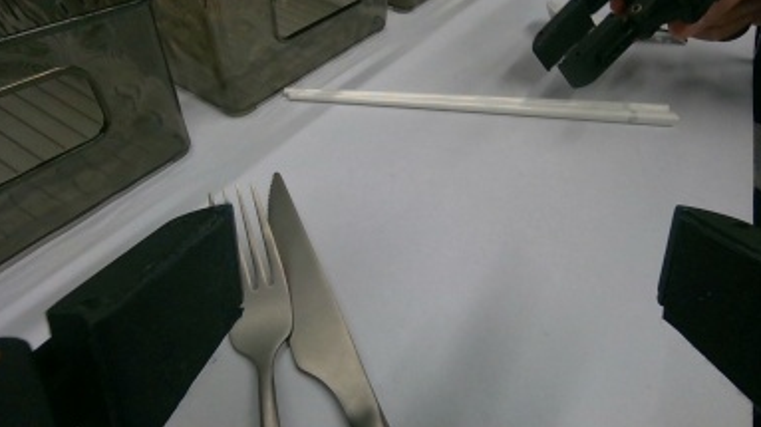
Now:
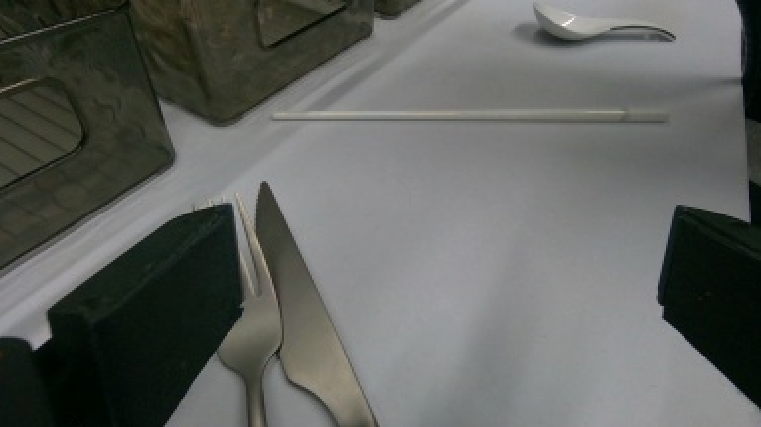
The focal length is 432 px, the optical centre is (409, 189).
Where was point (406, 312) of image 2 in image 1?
[412, 305]
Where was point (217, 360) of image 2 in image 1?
[229, 345]
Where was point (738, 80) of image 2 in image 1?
[748, 84]
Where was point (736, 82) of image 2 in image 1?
[746, 85]
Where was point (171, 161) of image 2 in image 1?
[186, 149]
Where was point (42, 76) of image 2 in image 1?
[68, 64]
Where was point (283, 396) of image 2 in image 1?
[292, 382]
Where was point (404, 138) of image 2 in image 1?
[414, 133]
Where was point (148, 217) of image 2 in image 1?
[163, 204]
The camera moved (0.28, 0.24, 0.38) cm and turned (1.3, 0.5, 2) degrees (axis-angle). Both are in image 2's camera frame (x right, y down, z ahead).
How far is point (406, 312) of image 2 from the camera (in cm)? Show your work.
In image 1: (412, 305)
Lens distortion: small
Without the rotation = (412, 305) rotated by (-1.3, -0.5, -2) degrees = (412, 315)
Parallax in x = 412 − 406 = 6 px, too small to triangulate
Depth ≈ 16.4 cm
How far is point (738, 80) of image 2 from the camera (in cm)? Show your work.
In image 1: (748, 84)
Lens distortion: small
Without the rotation = (748, 84) rotated by (-1.3, -0.5, -2) degrees = (736, 83)
Parallax in y = 83 − 80 = 3 px, too small to triangulate
Depth ≈ 32.4 cm
